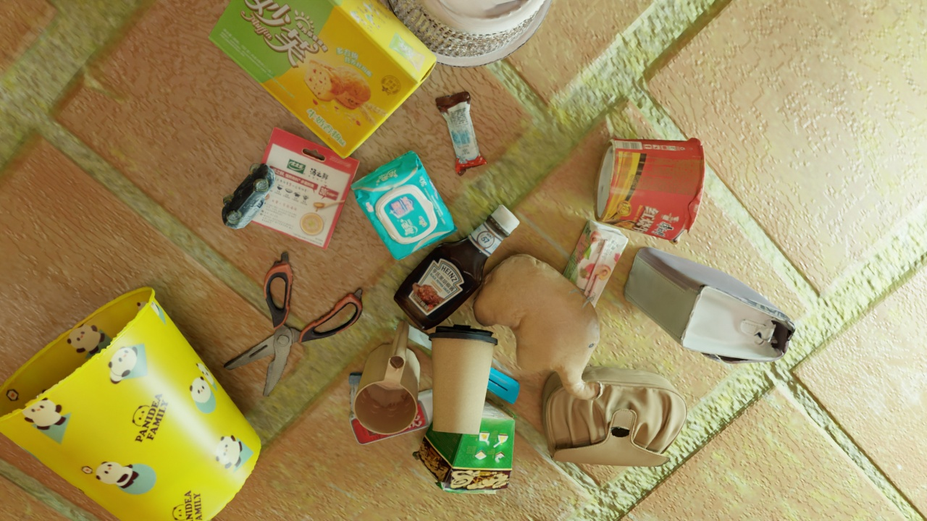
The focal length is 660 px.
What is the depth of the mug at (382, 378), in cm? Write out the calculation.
Edge pixels: (400, 321), (392, 434)
Real size parallel to the image plane ~ 15.5 cm
Size in pixels = sqrt((400 - 392)**2 + (434 - 321)**2) = 113 px
Depth = focal length * real size / size in pixels = 660 * 15.5 / 113 = 90.5 cm
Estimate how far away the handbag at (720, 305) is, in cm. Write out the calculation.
Edge pixels: (627, 279), (790, 340)
Real size parallel to the image plane ~ 22.8 cm
Size in pixels = sqrt((790 - 627)**2 + (340 - 279)**2) = 174 px
Depth = focal length * real size / size in pixels = 660 * 22.8 / 174 = 86.5 cm
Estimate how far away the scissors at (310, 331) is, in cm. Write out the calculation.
Edge pixels: (287, 253), (230, 370)
Real size parallel to the image plane ~ 18.1 cm
Size in pixels = sqrt((287 - 230)**2 + (370 - 253)**2) = 130 px
Depth = focal length * real size / size in pixels = 660 * 18.1 / 130 = 91.9 cm
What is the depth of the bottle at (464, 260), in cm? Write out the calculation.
Edge pixels: (408, 317), (512, 213)
Real size parallel to the image plane ~ 19.9 cm
Size in pixels = sqrt((512 - 408)**2 + (317 - 213)**2) = 147 px
Depth = focal length * real size / size in pixels = 660 * 19.9 / 147 = 89.3 cm
